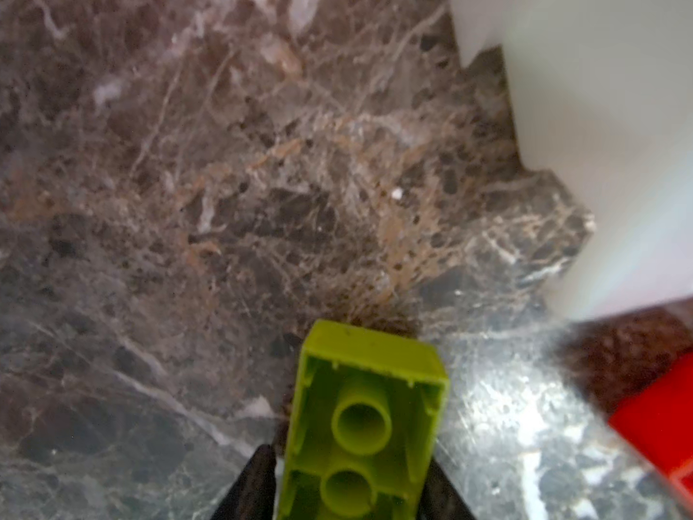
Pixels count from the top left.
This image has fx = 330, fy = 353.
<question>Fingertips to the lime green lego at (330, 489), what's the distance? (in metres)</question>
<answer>0.015</answer>
